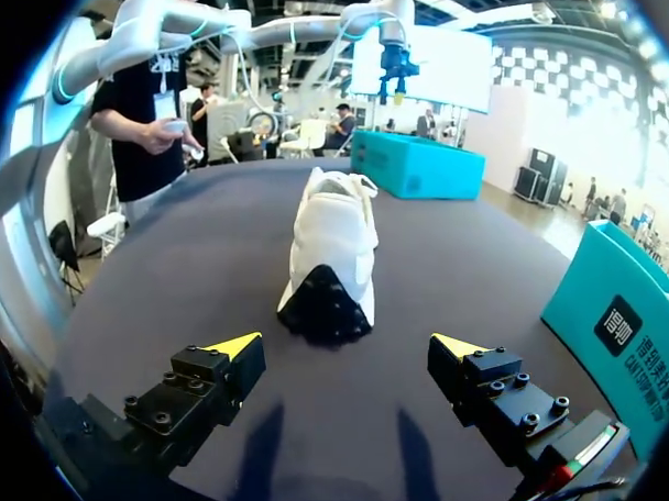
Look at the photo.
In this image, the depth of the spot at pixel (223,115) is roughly 249.4 centimetres.
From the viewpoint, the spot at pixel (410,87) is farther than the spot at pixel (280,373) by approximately 109.7 centimetres.
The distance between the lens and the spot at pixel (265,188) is 57.0 centimetres.
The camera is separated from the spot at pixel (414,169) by 50.0 centimetres.
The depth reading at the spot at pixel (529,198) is 382.3 centimetres.
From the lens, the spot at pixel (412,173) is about 50.4 centimetres away.
